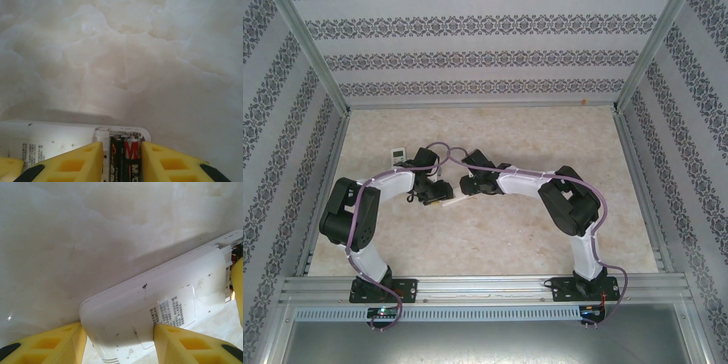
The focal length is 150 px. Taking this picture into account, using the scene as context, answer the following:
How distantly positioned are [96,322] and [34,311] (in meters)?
0.033

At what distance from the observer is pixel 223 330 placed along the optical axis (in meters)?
0.150

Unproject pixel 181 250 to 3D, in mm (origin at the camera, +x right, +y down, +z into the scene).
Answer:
(41, -16, 99)

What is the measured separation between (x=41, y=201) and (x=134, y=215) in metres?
0.045

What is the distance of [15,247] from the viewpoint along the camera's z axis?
0.067 m

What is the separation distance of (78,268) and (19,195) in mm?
40

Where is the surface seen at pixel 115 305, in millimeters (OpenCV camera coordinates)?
(-2, 16, 78)

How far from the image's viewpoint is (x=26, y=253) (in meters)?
0.069

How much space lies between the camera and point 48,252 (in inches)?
2.83

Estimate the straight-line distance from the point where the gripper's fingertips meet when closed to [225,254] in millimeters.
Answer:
82

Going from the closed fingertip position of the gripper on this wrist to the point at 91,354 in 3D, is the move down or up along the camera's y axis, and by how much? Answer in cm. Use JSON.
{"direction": "down", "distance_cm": 2.1}

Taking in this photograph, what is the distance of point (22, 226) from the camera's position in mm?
65

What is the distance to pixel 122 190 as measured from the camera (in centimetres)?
7.4

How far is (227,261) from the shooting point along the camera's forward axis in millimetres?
96

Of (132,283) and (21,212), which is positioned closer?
(21,212)

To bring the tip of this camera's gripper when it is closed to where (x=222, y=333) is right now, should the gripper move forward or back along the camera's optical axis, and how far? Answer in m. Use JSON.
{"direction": "forward", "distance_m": 0.058}

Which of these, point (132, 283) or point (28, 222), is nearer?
point (28, 222)

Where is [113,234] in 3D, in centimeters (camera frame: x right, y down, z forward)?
(-0.3, -2.1, 8.0)

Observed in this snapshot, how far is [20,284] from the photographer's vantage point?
0.072 m

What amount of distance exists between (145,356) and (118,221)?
0.346ft

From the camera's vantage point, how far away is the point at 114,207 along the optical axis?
0.249 feet

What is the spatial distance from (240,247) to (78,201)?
10.5 cm

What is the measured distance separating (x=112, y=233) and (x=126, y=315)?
44mm

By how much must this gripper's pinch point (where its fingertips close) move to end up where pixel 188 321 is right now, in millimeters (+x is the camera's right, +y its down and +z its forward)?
(45, -3, 4)
